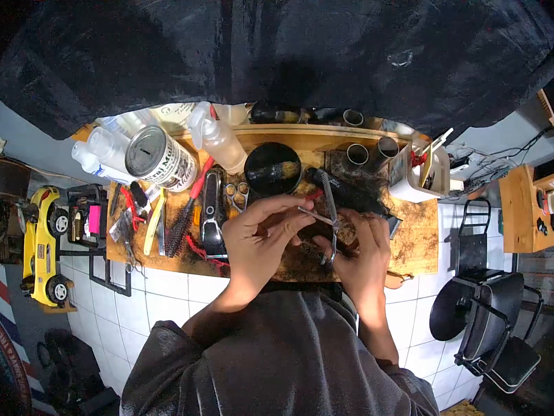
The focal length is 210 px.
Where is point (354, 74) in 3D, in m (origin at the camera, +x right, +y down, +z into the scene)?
(0.144, -0.258, 0.330)

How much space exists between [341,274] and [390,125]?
0.302 m

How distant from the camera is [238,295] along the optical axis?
0.769ft

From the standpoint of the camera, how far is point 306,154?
40.4 centimetres

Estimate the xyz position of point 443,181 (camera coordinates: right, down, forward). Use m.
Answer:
(0.297, -0.051, 0.294)

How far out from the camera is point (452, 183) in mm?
683

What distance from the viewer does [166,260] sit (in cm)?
39.1

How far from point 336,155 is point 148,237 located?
0.416 meters

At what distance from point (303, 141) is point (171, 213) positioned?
307 mm

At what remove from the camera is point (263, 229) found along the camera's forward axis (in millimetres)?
247

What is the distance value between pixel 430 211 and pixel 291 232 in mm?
345

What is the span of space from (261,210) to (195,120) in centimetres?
13.2

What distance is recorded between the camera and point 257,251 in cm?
21.4

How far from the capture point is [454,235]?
111.9cm

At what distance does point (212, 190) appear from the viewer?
0.368m

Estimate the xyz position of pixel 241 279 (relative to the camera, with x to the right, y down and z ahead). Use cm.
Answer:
(-4.0, 7.8, 22.4)

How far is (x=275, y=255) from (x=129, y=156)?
11.20 inches

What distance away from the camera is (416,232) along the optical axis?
0.363 metres
